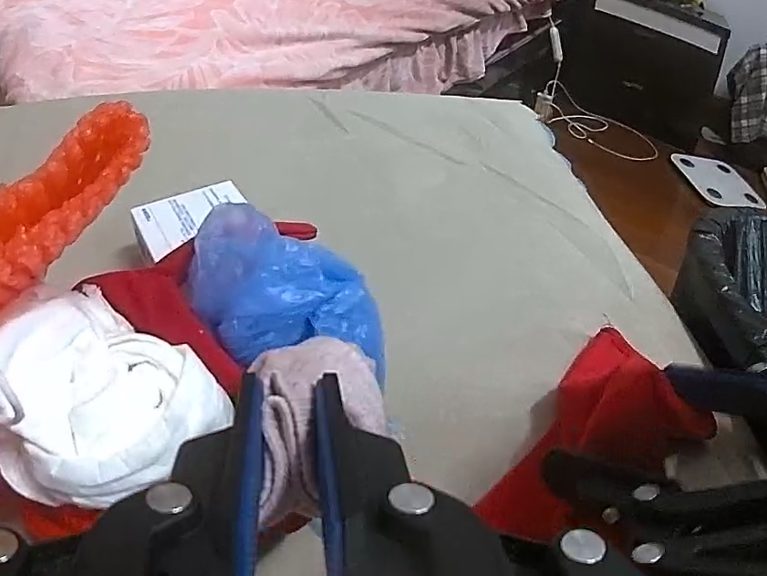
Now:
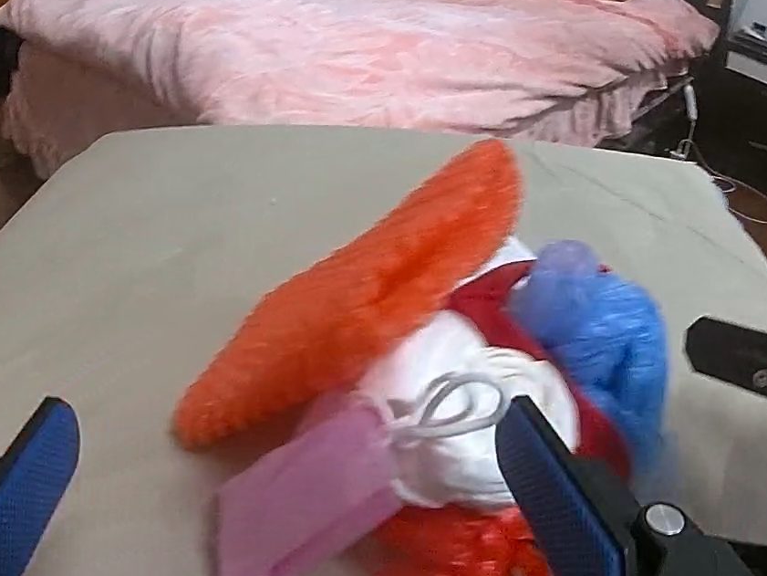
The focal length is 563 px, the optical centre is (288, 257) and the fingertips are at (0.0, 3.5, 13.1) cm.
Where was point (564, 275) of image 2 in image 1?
[227, 244]
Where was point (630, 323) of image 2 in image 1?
[303, 295]
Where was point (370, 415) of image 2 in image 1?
out of view
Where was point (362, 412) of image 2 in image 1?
out of view
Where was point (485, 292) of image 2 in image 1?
[167, 266]
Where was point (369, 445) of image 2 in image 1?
out of view
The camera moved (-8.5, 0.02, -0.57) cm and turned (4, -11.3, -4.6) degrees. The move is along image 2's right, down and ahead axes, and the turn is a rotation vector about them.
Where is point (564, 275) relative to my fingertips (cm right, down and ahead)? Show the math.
Match in image 1: (227, 244)
Lens distortion: too large to triangulate
Depth by eye: about 18.6 cm
Right of the camera: about 10.0 cm
Down from the camera: about 0.7 cm
From the fingertips = (right, down, depth) - fingertips = (10.0, 0.7, 18.6) - (0.0, 3.5, 13.1) = (10.0, -2.8, 5.5) cm
Between the fingers? no
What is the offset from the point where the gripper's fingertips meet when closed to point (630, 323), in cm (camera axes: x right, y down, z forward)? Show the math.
Match in image 1: (303, 295)
Lens distortion: too large to triangulate
Depth by eye: about 17.2 cm
Right of the camera: about 12.2 cm
Down from the camera: about 2.4 cm
From the fingertips = (right, down, depth) - fingertips = (12.2, 2.4, 17.2) - (0.0, 3.5, 13.1) = (12.2, -1.1, 4.1) cm
Between the fingers? no
